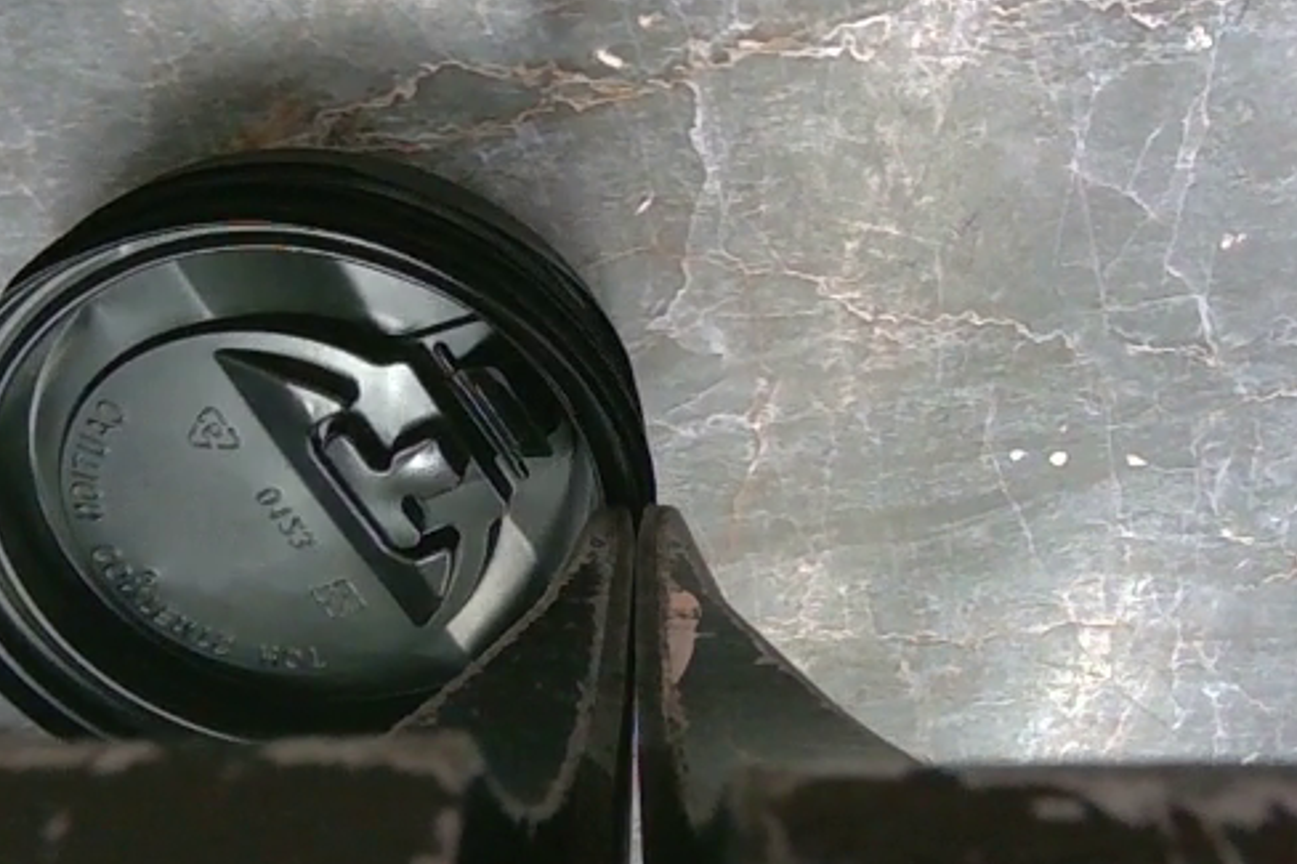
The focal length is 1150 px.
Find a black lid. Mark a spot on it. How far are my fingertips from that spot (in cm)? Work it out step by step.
Where the fingertips would meet: pixel (636, 530), depth ≈ 14.9 cm
Black lid: pixel (269, 455), depth ≈ 15.4 cm
Ahead = object depth − fingertip depth = 15.4 − 14.9 = 0.5 cm
Right of the fingertips ≈ -4.9 cm
Down from the fingertips ≈ -0.9 cm
Total distance = √(ahead² + right² + down²) = √(0.5² + (-4.9)² + (-0.9)²) = 5.0 cm
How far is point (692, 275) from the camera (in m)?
0.172
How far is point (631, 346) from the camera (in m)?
0.179
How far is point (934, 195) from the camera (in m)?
0.166
